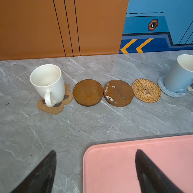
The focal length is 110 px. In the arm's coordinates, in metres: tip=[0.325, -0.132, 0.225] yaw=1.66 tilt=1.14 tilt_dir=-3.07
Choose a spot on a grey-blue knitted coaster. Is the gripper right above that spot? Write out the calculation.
Grey-blue knitted coaster: pixel (163, 87)
Going straight down, the gripper lands at: (91, 175)
Offset right in the image ≈ 0.269 m
Offset up in the image ≈ 0.258 m
Image right, in the arm's axes = (cos(yaw), sin(yaw)) = (cos(1.66), sin(1.66)) = (-0.089, 0.996)
Image up, in the arm's axes = (-sin(yaw), cos(yaw)) = (-0.996, -0.089)
Move = offset right × image right + offset up × image up = 0.269 × (-0.089, 0.996) + 0.258 × (-0.996, -0.089) = (-0.281, 0.245) m
Goal = tip + move = (0.325, -0.132) + (-0.281, 0.245) = (0.044, 0.113) m
Distance to move = √((-0.281)² + 0.245²) = 0.373 m
Lined up (within 0.02 m)? 0.373 ≥ 0.02, so no
